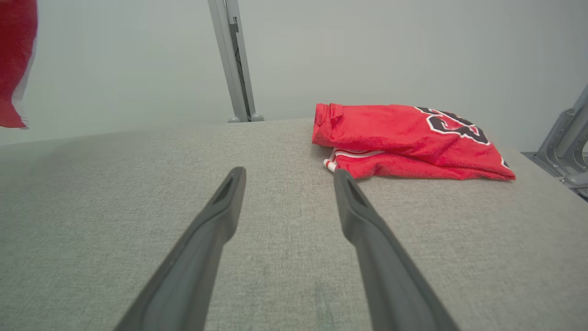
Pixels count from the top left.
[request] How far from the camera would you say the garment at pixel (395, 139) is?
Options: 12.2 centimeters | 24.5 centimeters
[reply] 24.5 centimeters
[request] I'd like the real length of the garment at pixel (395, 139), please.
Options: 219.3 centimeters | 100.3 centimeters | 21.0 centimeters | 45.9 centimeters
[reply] 21.0 centimeters
